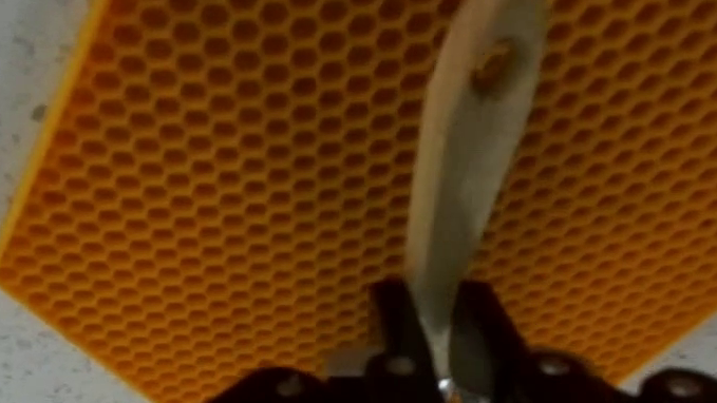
pixel column 649, row 334 depth from viewpoint:
8.3 inches.
distance camera to the brush near column 474, row 137:
5.9 inches.
pixel column 381, row 180 compared to pixel column 695, row 248, nearer:
Pixel column 381, row 180.
camera depth of pixel column 363, row 44:
5.5 inches.
estimated 3D distance, the brush near column 474, row 137 to pixel column 344, row 96:
1.0 inches.
pixel column 209, row 110 depth value:
5.7 inches.
pixel column 471, row 169 z distance from camera:
6.1 inches.
